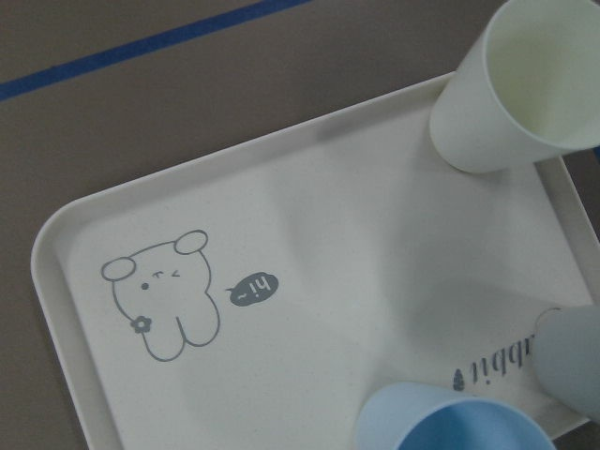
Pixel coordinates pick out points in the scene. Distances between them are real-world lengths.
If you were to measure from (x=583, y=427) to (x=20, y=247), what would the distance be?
1.125 ft

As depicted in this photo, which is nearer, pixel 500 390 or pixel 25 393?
pixel 25 393

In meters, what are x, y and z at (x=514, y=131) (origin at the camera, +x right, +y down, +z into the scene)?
(0.094, -0.042, 0.192)

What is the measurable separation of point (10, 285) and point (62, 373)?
5.5cm

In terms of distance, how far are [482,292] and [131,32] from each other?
0.262m

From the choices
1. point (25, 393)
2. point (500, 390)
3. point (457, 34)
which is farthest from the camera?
point (457, 34)

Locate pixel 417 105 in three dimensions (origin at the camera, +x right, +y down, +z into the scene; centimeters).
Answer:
(7.3, -7.6, 27.1)

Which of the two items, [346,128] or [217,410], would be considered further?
[346,128]

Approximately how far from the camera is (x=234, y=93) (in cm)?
26.3

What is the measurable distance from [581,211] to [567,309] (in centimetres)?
6.1

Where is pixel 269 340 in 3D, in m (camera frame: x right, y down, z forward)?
(-0.017, 0.064, 0.245)

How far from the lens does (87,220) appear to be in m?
0.239

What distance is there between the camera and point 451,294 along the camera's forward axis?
26.0 centimetres

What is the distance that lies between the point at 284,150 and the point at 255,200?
3.5 centimetres

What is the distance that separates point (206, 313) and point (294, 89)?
144 mm

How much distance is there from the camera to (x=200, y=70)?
263 mm

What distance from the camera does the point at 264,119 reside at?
26.3 cm

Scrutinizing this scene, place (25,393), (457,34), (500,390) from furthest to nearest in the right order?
(457,34) → (500,390) → (25,393)

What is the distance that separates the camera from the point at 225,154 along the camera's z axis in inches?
9.75

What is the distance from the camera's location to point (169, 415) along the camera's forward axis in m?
0.234

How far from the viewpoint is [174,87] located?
0.260 metres

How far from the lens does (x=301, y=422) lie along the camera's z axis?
0.792ft
